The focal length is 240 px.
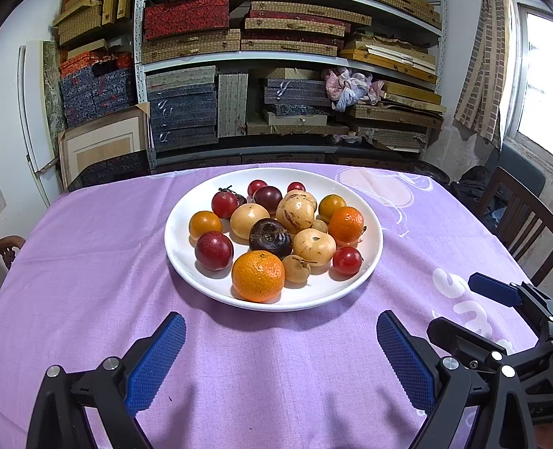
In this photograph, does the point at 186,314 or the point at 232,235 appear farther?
the point at 232,235

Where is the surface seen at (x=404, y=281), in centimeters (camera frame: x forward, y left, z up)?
(24.8, -15.2, -6.5)

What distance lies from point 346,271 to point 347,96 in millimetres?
1249

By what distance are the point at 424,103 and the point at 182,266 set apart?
1.663 metres

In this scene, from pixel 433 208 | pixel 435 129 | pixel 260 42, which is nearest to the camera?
pixel 433 208

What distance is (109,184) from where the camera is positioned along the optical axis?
16.88 inches

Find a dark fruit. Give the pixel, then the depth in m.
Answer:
(270, 234), 0.250 m

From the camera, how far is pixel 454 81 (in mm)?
1069

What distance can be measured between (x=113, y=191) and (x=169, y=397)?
0.421 meters

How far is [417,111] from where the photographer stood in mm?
1243

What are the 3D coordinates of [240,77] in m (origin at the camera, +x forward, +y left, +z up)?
(1.138, 0.203, 0.826)

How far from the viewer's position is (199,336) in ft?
0.620

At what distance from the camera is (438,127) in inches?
51.00

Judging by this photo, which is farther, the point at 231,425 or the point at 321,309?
the point at 321,309

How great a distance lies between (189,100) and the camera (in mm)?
1145

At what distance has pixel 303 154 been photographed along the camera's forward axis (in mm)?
1455

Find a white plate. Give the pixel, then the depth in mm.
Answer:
(188,269), 223 mm

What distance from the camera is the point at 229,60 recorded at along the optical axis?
1.063 meters

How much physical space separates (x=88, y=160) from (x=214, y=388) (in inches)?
58.39

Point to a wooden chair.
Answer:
(521,222)
